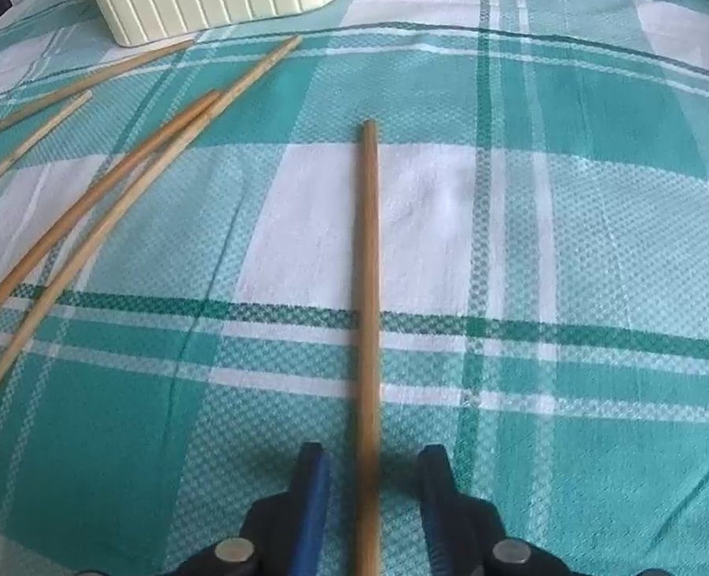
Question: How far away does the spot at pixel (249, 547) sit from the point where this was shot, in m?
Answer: Depth: 0.073 metres.

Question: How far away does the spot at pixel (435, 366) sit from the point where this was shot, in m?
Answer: Depth: 0.140 metres.

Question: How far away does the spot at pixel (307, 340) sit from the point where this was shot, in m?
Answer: Depth: 0.150 metres.

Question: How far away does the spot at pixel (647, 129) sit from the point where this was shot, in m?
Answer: Depth: 0.181 metres.

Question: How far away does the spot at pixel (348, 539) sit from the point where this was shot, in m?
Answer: Depth: 0.117 metres.

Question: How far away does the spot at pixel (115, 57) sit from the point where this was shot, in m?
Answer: Depth: 0.278 metres.

